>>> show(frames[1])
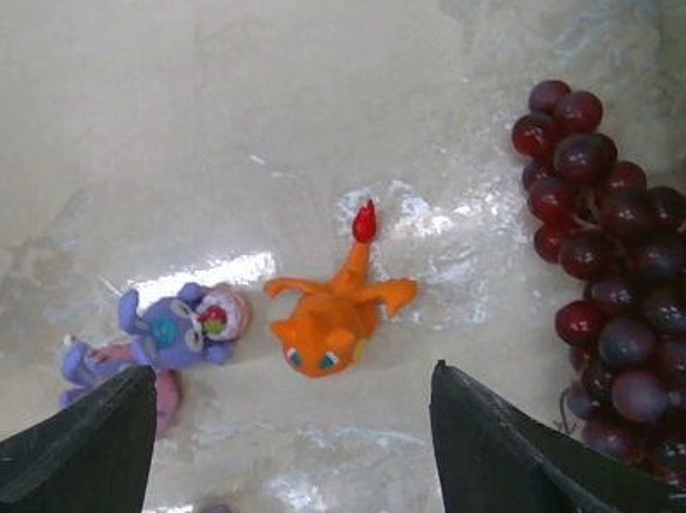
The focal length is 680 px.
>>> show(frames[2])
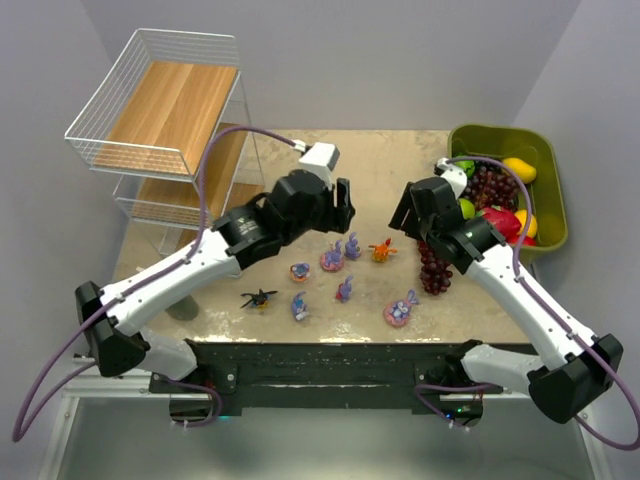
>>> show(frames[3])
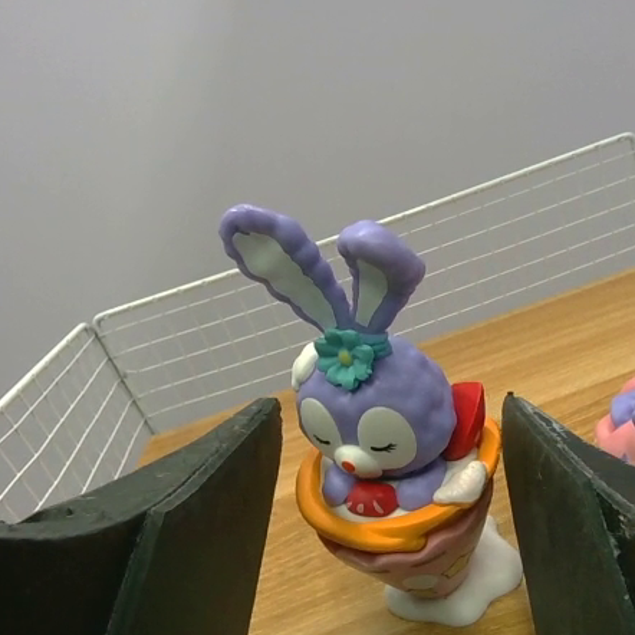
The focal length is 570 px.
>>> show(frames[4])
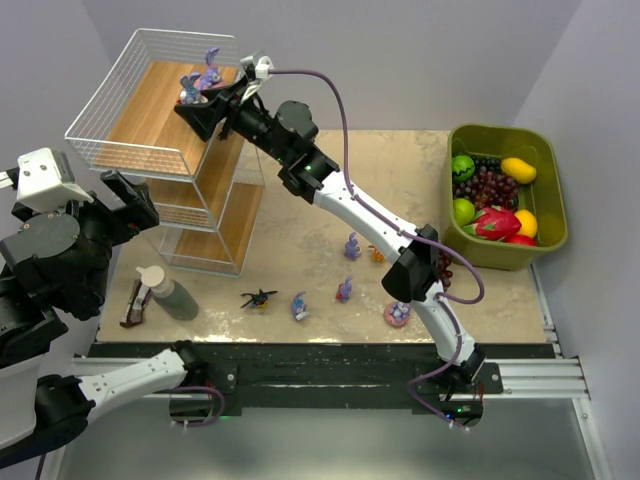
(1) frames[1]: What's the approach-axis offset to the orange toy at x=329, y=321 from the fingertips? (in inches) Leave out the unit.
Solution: 4.0
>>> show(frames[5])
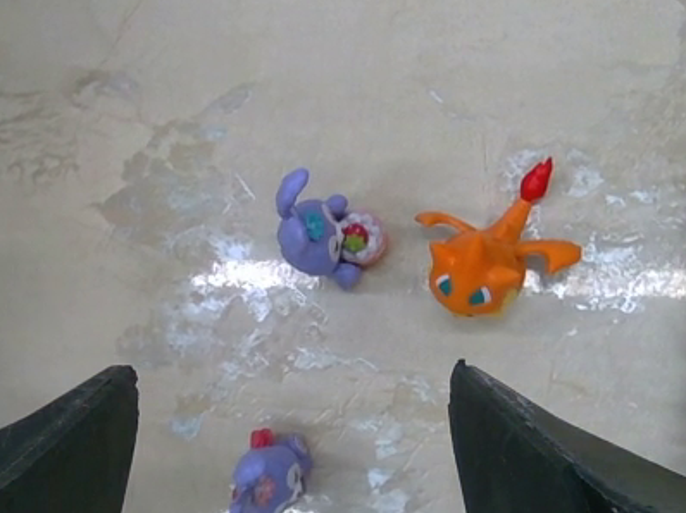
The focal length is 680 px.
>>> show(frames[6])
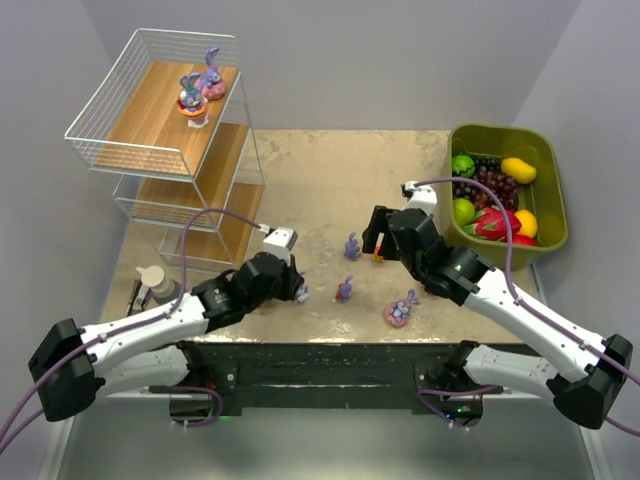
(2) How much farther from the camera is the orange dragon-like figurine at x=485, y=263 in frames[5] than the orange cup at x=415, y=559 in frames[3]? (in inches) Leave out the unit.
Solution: 6.3
